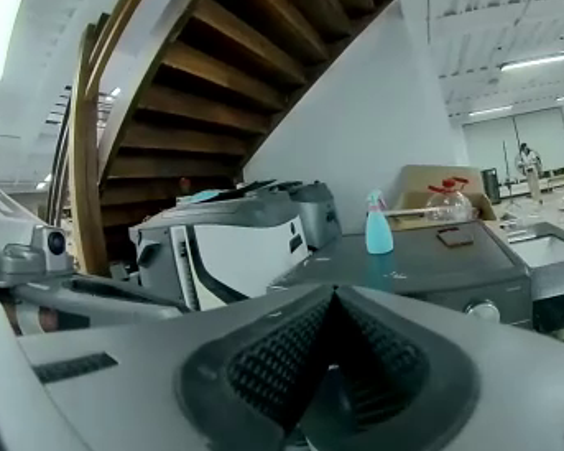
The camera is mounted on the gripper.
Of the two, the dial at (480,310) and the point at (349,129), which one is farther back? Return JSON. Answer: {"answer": "point at (349,129)"}
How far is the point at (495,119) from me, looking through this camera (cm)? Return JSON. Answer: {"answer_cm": 392.9}
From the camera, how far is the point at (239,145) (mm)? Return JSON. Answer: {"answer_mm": 2195}
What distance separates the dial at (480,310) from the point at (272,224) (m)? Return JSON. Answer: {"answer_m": 0.740}
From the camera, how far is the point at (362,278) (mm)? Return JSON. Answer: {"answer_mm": 571}
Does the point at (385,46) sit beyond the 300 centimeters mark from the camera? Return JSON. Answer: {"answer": false}
